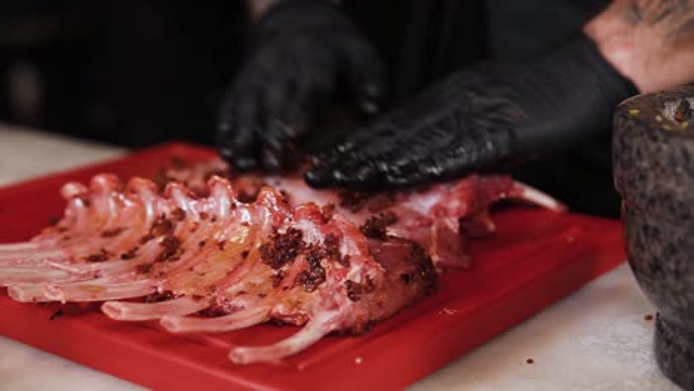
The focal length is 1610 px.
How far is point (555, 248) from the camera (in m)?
0.99
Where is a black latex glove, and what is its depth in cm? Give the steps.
Position in the image: (481, 122)
Endpoints: (306, 178), (623, 77)
Size in the image = sqrt((623 - 306)**2 + (178 - 77)**2) = 333 px
Actual size ~ 21.0 cm
Distance = focal length * actual size / size in the image = 1610 * 21.0 / 333 = 101.5 cm
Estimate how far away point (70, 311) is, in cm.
89.9
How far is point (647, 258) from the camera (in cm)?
81.1
